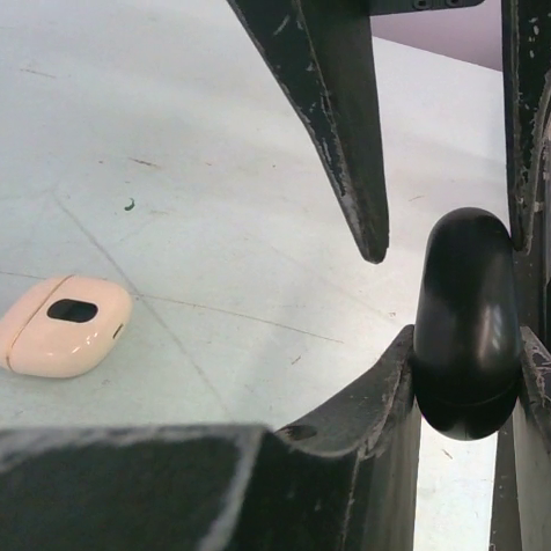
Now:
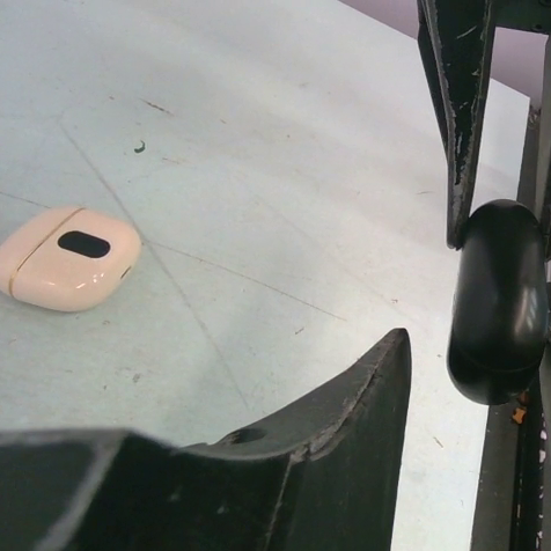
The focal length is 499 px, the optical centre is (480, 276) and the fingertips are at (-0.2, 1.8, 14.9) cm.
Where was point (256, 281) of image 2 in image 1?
[249, 317]
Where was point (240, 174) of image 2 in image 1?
[228, 213]
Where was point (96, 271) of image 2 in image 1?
[88, 334]
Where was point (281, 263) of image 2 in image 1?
[274, 295]
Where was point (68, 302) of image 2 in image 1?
[66, 368]
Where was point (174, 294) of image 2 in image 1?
[169, 343]
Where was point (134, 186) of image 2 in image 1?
[127, 244]
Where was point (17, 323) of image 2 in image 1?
[24, 395]
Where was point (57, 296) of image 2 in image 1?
[54, 364]
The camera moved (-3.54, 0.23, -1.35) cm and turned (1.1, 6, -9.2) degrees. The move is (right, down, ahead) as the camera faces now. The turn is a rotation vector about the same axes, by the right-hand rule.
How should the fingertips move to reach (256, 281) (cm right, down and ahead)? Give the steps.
In image 1: (249, 317)
Lens distortion: small
Corrected for the turn = (249, 317) rotated by (-1.1, -6, 9.2) degrees = (177, 285)
Disparity in x = 177 − 256 = -79 px
Pixels from centre = 177 − 480 = -303 px
Depth = (focal length × move right − pixels from centre × move ahead) / disparity = (499 × (-3.54) − (-303) × (-1.35)) / (-79) = (-1766.46 − 409.05) / (-79) = -2175.51 / (-79) = 27.5 cm
Right of the camera = (x − centre x) × depth / focal length = (256 − 480) × 27.5 / 499 = -12.3 cm
Down from the camera = (y − centre y) × depth / focal length = (281 − 276) × 27.5 / 499 = 0.3 cm
Offset = (right, down, depth) − fingertips = (-12.3, 0.3, 27.5) − (-0.2, 1.8, 14.9) = (-12.1, -1.5, 12.6) cm
Between the fingers? no
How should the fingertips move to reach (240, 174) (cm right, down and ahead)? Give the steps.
In image 1: (228, 213)
Lens distortion: small
Corrected for the turn = (228, 213) rotated by (-1.1, -6, 9.2) degrees = (173, 173)
Disparity in x = 173 − 240 = -67 px
Pixels from centre = 173 − 480 = -307 px
Depth = (focal length × move right − pixels from centre × move ahead) / disparity = (499 × (-3.54) − (-307) × (-1.35)) / (-67) = (-1766.46 − 414.45) / (-67) = -2180.91 / (-67) = 32.6 cm
Right of the camera ≈ -15.8 cm
Down from the camera ≈ -6.7 cm
Offset = (right, down, depth) − fingertips = (-15.8, -6.7, 32.6) − (-0.2, 1.8, 14.9) = (-15.6, -8.5, 17.7) cm
Between the fingers? no
